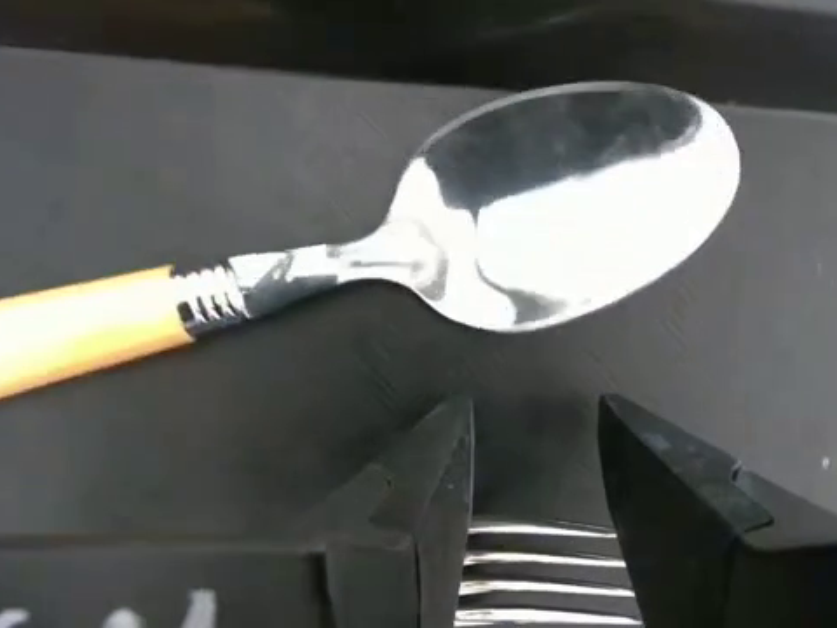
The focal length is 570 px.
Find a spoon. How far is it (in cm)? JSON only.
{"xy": [565, 191], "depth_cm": 11.2}
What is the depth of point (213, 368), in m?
0.102
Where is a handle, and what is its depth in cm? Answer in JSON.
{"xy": [18, 342], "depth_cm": 9.0}
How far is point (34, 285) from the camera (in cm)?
9.6
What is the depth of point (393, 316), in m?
0.108
